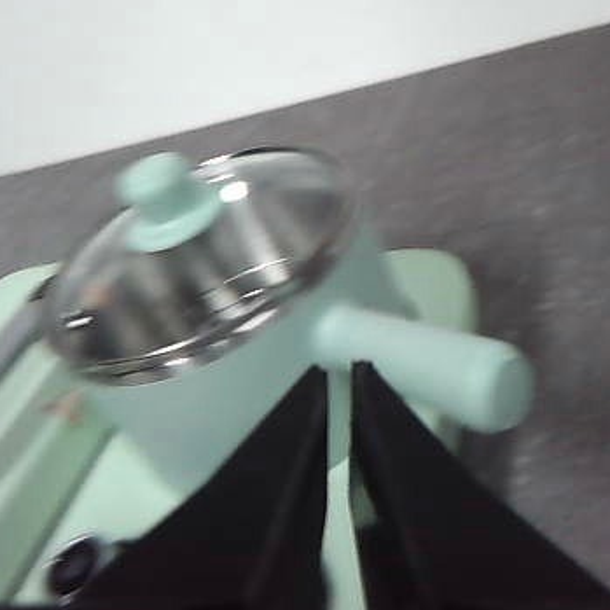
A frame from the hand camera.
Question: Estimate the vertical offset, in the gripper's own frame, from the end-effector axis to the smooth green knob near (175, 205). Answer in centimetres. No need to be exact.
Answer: Go 5 cm down.

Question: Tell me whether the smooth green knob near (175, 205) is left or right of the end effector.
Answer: Looks like left.

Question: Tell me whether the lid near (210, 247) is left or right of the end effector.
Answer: Looks like left.

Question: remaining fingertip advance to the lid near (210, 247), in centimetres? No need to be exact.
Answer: Something like 21 cm.

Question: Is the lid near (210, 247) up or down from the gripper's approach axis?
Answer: Shift down.

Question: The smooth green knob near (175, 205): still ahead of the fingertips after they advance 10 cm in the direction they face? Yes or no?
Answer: yes

